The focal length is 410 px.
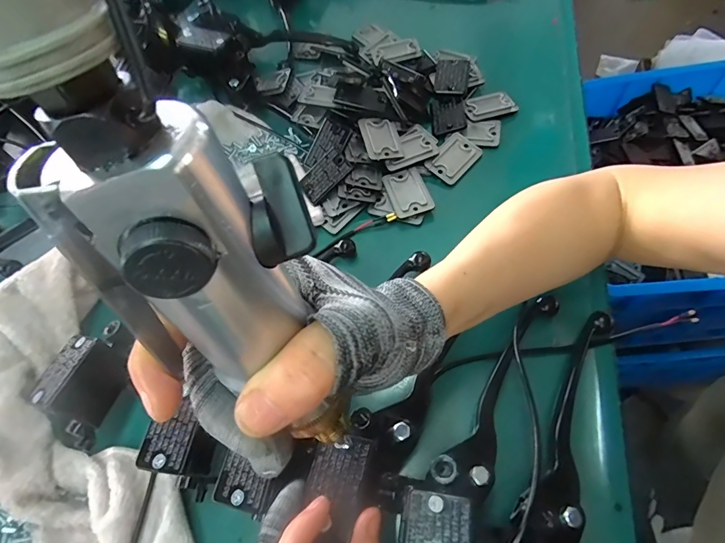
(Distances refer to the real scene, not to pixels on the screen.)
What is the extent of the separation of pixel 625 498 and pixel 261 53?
62.0 centimetres

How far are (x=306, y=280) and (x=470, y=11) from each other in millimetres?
553

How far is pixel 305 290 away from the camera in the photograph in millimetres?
155

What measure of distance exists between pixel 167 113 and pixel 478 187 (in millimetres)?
349

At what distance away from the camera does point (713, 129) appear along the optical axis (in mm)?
661

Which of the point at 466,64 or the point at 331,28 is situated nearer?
the point at 466,64

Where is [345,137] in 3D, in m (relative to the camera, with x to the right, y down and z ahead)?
(-0.016, -0.130, 0.399)

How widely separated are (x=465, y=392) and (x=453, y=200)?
184 millimetres

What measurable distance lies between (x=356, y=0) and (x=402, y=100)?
301 millimetres

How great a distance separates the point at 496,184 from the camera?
402mm

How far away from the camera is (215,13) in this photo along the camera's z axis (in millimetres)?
500

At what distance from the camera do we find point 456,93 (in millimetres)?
435

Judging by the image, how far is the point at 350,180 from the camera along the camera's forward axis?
0.389 m

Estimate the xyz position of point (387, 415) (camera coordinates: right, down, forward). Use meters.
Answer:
(0.016, 0.096, 0.274)

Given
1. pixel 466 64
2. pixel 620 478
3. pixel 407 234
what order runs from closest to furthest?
pixel 620 478 < pixel 407 234 < pixel 466 64

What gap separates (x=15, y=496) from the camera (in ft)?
0.937

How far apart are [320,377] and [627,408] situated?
43.1 cm

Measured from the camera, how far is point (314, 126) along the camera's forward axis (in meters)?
0.425

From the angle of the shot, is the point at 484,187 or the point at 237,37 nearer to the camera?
the point at 484,187

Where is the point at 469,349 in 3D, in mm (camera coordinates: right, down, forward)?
(82, 60, 316)

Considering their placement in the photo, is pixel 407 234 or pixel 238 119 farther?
pixel 238 119

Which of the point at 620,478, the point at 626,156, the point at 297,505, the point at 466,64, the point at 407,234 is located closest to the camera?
the point at 297,505

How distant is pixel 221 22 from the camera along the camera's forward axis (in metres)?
0.501
